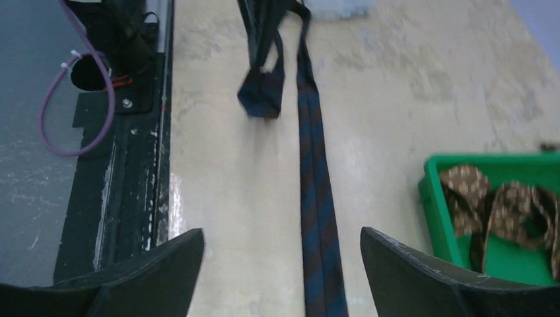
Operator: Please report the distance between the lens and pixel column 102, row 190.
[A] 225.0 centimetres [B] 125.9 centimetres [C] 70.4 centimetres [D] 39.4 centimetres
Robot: D
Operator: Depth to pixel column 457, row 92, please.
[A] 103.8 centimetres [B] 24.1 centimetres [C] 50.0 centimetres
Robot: C
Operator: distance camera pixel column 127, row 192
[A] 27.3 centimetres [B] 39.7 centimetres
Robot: B
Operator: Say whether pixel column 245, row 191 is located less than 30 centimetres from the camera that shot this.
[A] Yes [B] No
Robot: B
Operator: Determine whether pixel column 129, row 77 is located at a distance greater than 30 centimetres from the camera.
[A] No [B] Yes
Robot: B
